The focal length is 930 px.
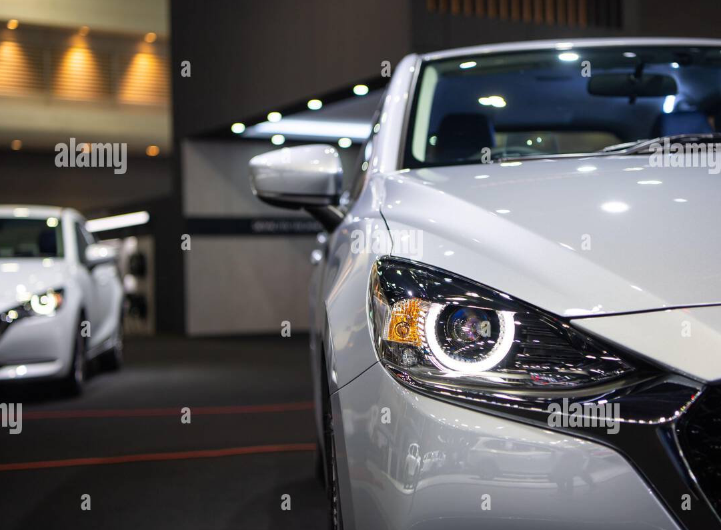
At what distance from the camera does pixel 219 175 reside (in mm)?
17113

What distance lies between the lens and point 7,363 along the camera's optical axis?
6.88 m

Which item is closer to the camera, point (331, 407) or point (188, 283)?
point (331, 407)

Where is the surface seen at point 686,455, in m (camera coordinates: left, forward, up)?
(-0.50, 1.40, -0.29)

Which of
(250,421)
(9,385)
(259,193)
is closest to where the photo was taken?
(259,193)

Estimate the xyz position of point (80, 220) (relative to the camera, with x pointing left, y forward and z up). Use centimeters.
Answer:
(261, 876, 42)

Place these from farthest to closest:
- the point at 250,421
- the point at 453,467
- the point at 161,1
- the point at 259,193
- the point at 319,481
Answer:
the point at 161,1
the point at 250,421
the point at 319,481
the point at 259,193
the point at 453,467

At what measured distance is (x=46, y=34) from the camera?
23745 millimetres

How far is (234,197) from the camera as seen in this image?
1724cm

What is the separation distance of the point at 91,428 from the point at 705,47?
4.51 m

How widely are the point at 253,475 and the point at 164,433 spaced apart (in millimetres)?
1522

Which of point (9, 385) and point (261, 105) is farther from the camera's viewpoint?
point (261, 105)

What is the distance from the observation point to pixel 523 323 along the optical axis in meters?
1.58

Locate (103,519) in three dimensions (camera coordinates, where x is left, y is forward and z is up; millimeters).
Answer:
(1004, 3657, -994)

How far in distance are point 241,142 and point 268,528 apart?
46.6 feet

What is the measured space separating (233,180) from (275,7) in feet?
15.0

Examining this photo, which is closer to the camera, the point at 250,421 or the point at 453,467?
the point at 453,467

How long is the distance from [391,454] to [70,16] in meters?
23.8

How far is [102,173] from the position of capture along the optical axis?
2555cm

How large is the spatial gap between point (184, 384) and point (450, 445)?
25.0ft

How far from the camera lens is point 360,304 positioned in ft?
6.08

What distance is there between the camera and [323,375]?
7.90ft

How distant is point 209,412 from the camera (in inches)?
266
